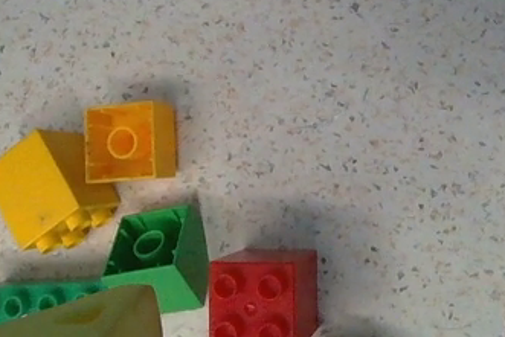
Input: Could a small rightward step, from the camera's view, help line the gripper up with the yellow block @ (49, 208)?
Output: no
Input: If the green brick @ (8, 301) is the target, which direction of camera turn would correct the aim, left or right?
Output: left
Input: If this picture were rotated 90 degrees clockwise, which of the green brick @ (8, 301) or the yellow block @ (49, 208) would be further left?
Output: the green brick
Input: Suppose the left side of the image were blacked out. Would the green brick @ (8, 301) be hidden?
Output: yes
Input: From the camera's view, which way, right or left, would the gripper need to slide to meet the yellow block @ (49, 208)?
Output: left
